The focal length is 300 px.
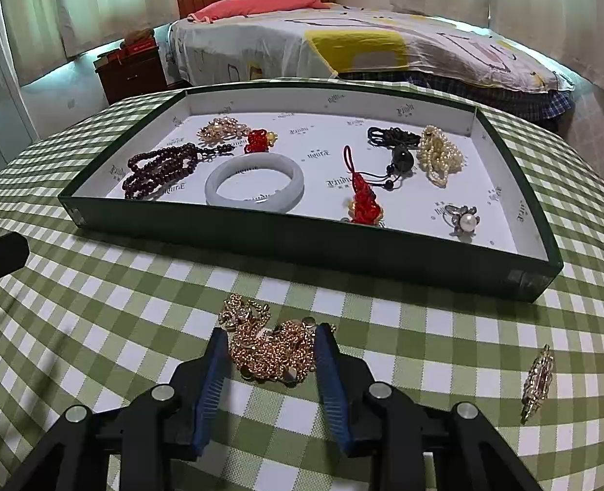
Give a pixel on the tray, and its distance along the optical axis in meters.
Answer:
[316,240], 0.143 meters

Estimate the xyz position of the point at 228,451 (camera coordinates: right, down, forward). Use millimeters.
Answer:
(-28, 83, 96)

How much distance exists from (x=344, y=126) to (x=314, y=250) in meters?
0.176

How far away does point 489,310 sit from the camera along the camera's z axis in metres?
0.137

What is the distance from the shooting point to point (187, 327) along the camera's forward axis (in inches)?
5.36

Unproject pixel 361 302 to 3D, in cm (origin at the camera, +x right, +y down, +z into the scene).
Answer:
(3.0, 2.8, 14.5)

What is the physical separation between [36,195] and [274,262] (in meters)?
0.317

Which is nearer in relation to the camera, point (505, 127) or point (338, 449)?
point (338, 449)

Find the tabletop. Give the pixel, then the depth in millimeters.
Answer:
[423,333], 131 millimeters

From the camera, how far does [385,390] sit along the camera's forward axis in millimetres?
74

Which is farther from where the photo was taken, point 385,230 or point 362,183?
point 362,183

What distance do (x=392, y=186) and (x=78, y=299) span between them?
22.5 cm

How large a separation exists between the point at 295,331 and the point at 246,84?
275 mm

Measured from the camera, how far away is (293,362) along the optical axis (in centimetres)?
12.1

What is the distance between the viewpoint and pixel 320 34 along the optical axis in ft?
1.398

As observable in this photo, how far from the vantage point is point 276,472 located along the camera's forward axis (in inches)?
3.58

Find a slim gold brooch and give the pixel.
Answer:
(537,379)

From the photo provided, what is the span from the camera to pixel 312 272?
0.158 meters

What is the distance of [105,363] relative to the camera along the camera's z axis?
120 millimetres
